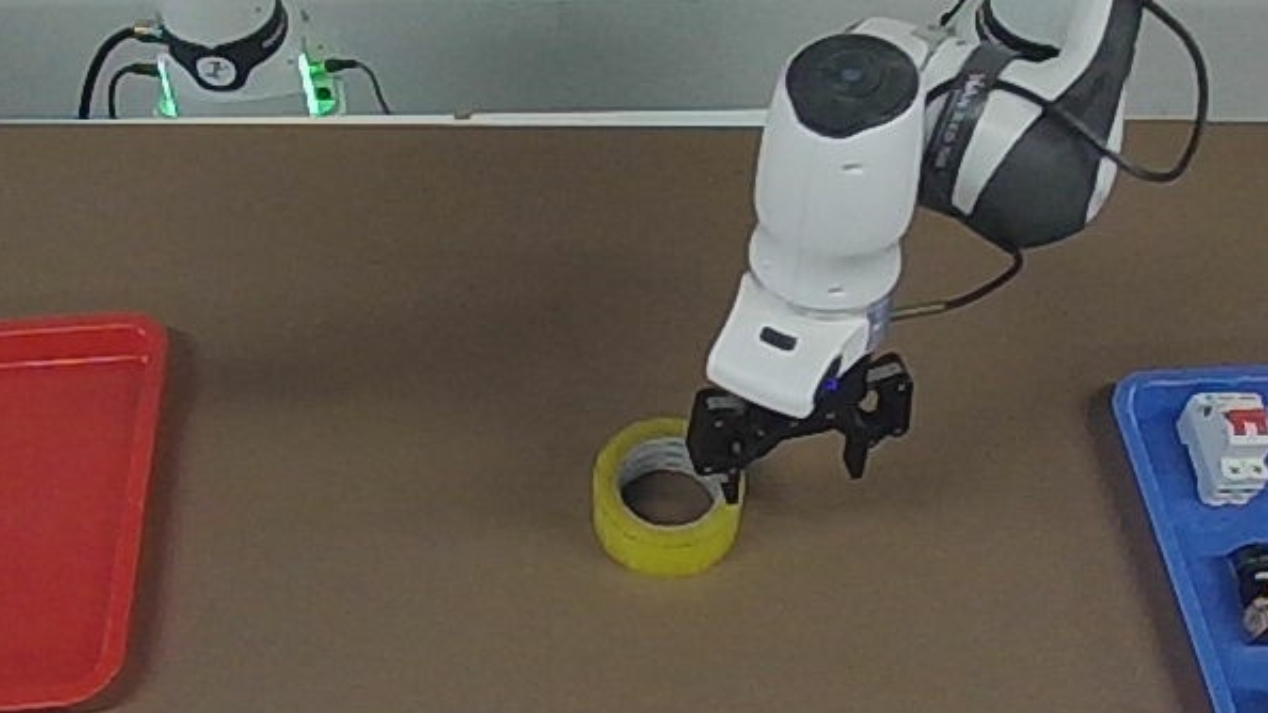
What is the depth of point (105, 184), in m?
1.185
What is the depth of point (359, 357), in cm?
108.0
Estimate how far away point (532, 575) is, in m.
0.966
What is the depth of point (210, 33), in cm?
124.9
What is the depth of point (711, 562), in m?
0.971
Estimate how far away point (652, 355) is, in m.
1.087
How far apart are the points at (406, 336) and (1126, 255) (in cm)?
63.2
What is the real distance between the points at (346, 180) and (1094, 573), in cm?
72.4
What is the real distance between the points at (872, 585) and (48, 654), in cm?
58.9
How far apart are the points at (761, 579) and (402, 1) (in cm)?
123.1
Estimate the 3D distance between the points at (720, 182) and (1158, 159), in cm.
41.1
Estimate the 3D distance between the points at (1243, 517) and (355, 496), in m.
0.677
